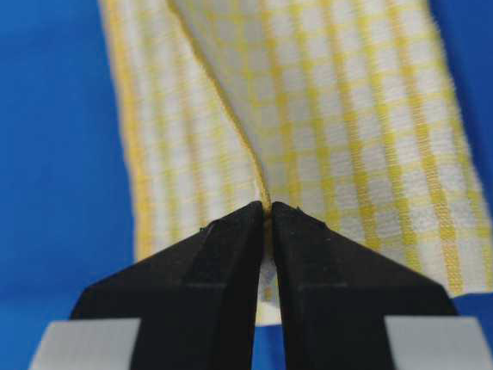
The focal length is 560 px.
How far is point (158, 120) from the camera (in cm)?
24.0
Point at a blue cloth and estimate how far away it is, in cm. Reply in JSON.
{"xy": [65, 223], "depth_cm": 25.0}
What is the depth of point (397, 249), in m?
0.207
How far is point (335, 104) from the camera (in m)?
0.223
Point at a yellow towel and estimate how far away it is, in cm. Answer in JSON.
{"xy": [305, 95], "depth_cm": 22.6}
